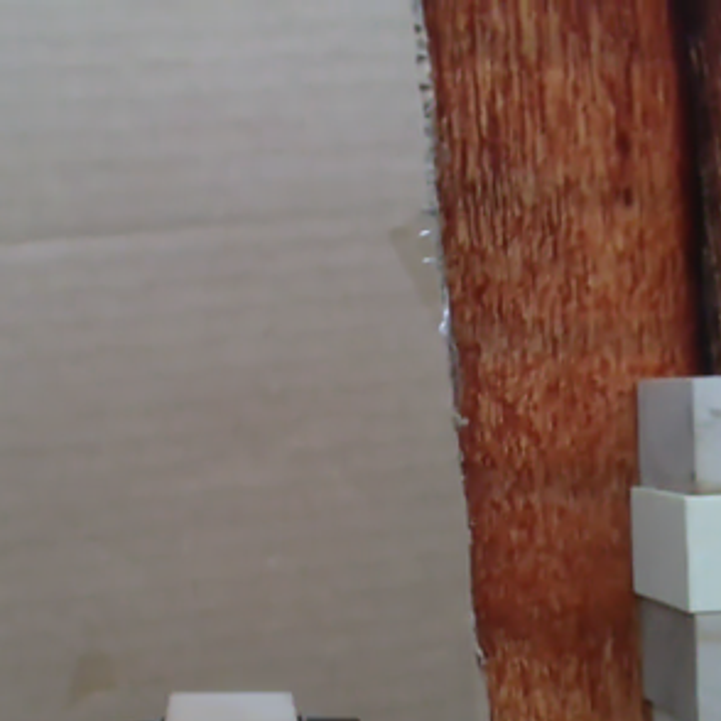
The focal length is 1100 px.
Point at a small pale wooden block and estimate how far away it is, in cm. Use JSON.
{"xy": [714, 543], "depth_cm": 28.2}
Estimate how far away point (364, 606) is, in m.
0.294
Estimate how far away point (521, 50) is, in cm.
30.1
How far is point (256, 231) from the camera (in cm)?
28.6
